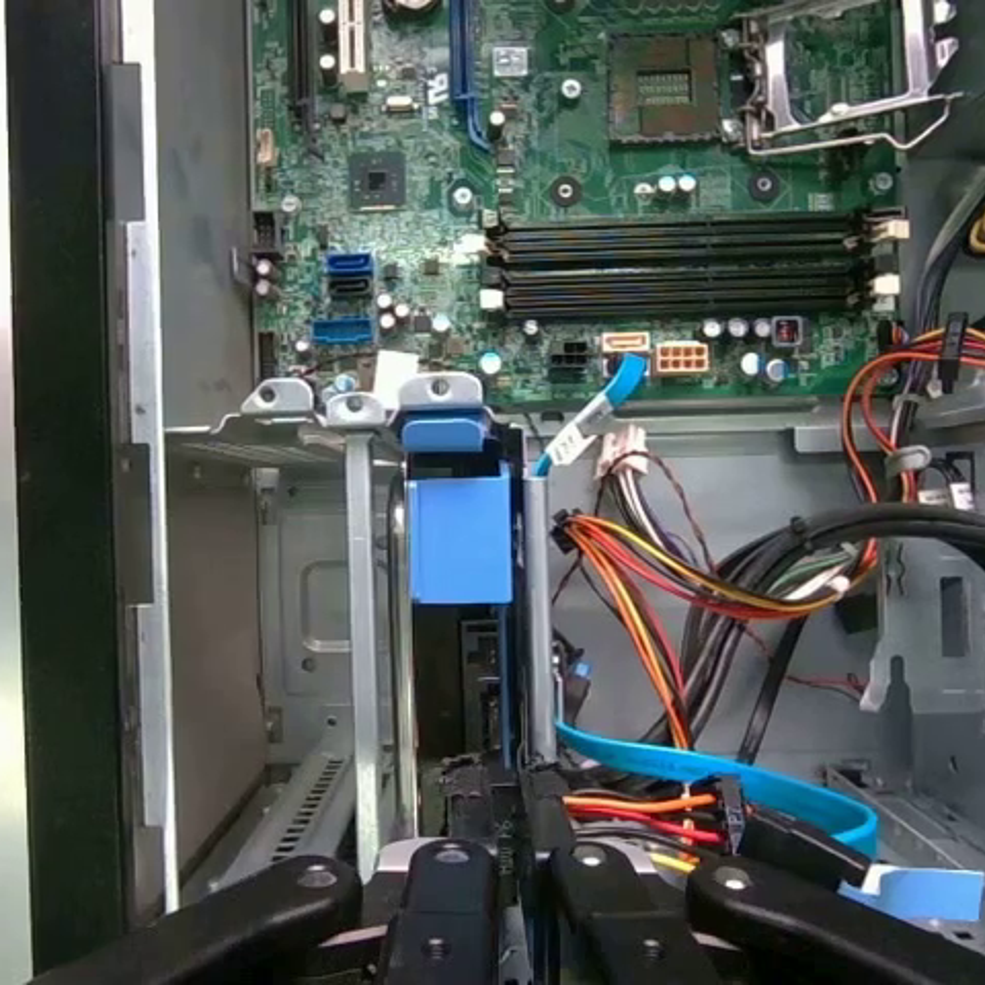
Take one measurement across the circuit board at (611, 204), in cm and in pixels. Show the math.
Actual size ≈ 24.3 cm
Edge pixels: (255, 204), (895, 204)
Size in pixels = 895 − 255 = 640 px
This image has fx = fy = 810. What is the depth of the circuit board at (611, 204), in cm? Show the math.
Depth = focal length × actual size / size in pixels = 810 × 24.3 / 640 = 30.8 cm
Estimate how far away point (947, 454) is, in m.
0.274
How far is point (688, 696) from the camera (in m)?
0.254
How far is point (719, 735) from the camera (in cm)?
31.6
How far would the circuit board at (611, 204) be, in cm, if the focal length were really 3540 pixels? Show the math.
Depth = focal length × actual size / size in pixels = 3540 × 24.3 / 640 = 134.4 cm
